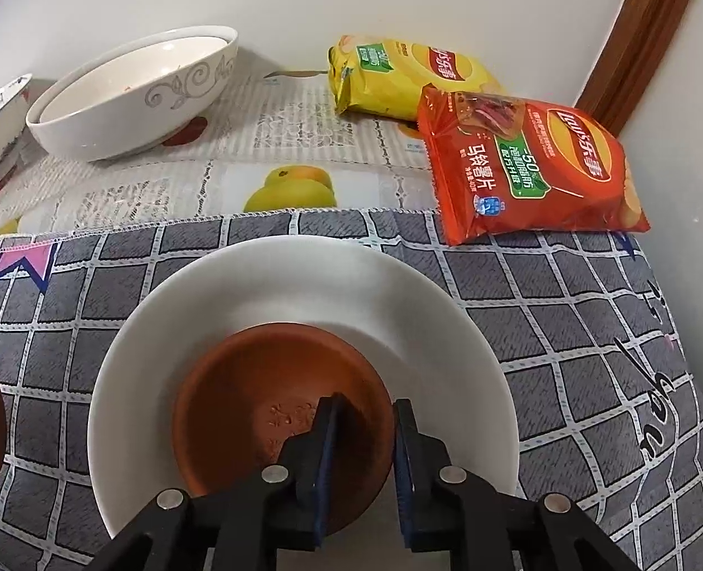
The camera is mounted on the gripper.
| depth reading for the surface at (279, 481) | 7.0 cm |
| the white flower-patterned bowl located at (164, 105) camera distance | 18.3 cm |
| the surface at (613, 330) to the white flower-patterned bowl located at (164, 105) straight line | 33.2 cm |
